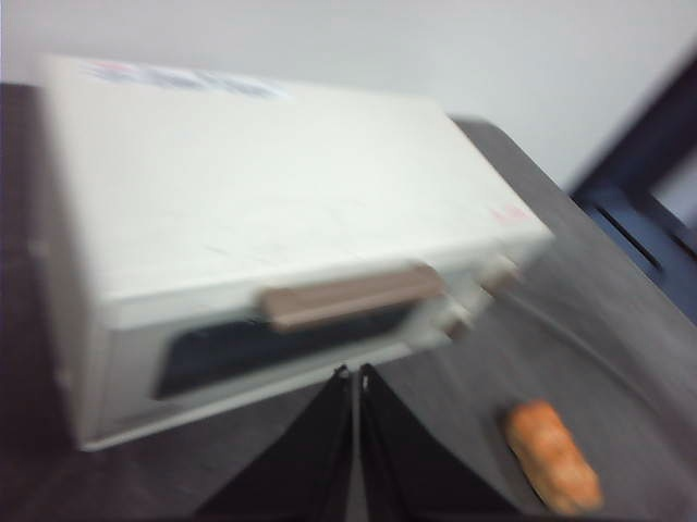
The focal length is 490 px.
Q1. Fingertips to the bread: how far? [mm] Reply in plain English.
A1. 444 millimeters away.

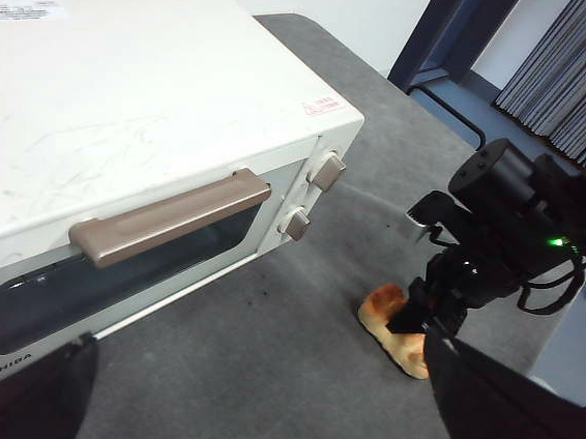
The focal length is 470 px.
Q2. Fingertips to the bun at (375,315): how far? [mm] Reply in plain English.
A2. 420 millimeters away.

